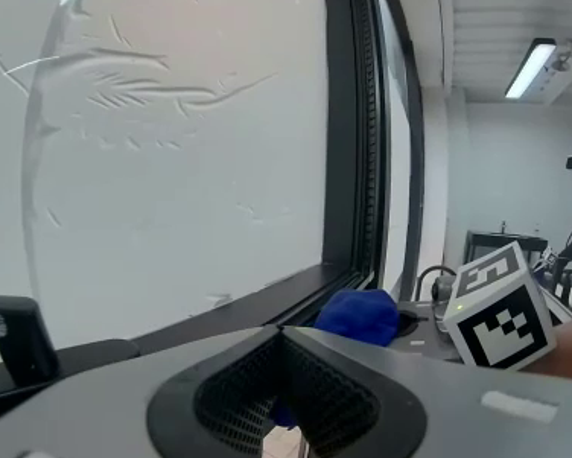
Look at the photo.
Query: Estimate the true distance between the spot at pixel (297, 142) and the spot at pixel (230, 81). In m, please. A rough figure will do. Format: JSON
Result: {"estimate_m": 0.14}
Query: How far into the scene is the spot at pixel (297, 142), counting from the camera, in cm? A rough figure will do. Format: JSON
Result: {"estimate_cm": 32}
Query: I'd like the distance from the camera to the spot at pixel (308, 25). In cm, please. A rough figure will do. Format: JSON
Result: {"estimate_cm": 31}
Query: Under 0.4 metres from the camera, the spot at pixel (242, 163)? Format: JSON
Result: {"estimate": true}
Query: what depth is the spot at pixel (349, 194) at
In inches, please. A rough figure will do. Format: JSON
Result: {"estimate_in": 15}
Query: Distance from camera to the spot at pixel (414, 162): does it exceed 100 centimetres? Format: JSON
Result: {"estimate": true}
